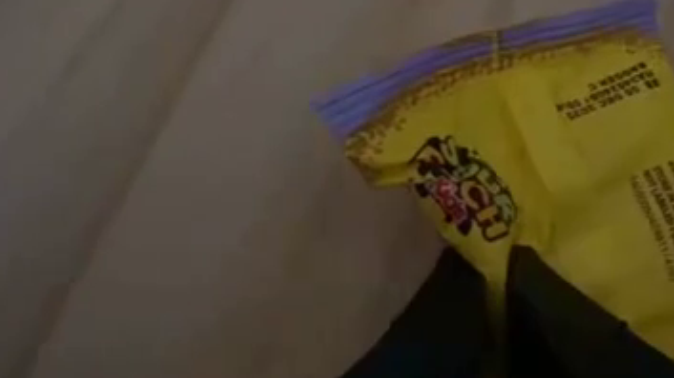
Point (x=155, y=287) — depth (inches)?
~4.9 inches

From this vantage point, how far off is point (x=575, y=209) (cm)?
~10.6 centimeters

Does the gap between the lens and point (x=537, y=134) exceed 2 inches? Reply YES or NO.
YES

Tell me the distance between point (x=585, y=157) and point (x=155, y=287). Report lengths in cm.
~8.4 centimeters

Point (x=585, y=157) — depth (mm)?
~107 millimeters

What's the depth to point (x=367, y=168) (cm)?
~10.9 centimeters

